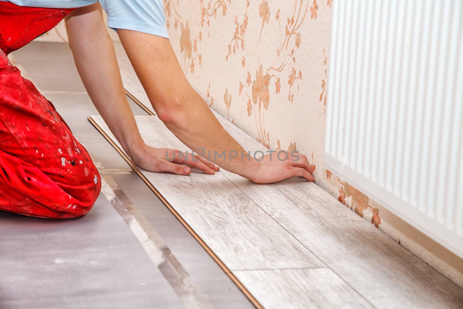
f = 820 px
What's the depth to the laminate plank seen at (221, 212)? Answer: 2.07 metres.
